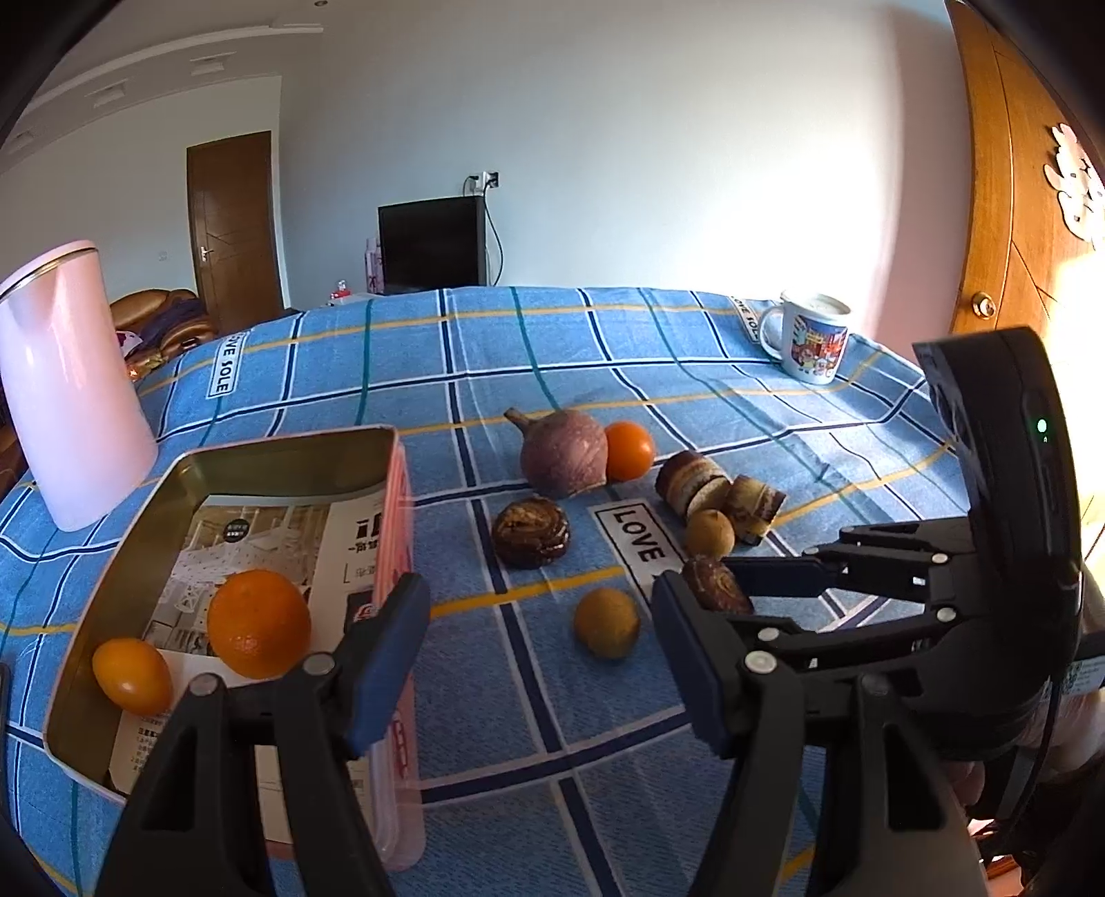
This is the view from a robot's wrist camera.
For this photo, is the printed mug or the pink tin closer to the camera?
pink tin

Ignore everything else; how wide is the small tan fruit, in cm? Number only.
2.6

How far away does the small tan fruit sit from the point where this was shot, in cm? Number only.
14.8

